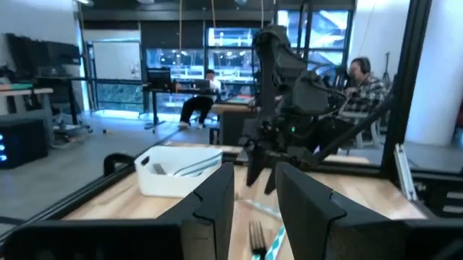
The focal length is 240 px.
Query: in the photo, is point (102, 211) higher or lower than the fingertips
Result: lower
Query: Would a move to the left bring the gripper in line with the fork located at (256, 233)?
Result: no
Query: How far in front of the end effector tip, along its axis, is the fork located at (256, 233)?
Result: 23.9 cm
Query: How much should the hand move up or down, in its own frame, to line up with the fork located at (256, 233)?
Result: 26.2 cm down
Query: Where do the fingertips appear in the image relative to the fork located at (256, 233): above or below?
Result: above
